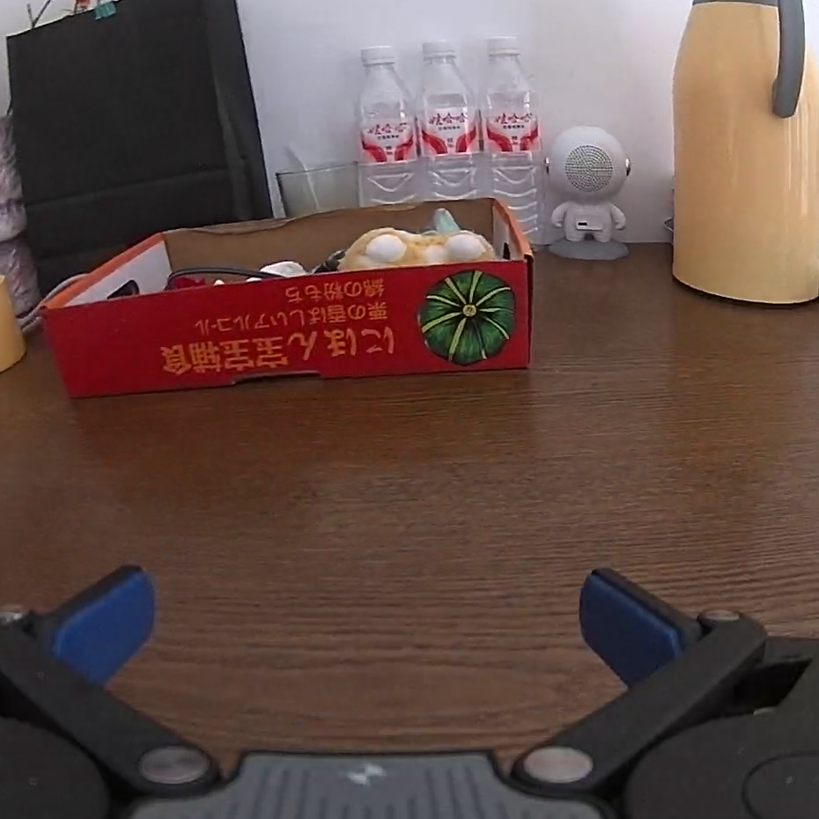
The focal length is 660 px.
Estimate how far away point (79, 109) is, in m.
0.569
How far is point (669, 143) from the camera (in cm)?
61.0
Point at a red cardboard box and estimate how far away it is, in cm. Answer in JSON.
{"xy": [277, 337], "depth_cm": 40.0}
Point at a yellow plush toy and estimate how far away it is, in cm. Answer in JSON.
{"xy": [418, 247], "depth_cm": 41.3}
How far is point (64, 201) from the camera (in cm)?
61.4
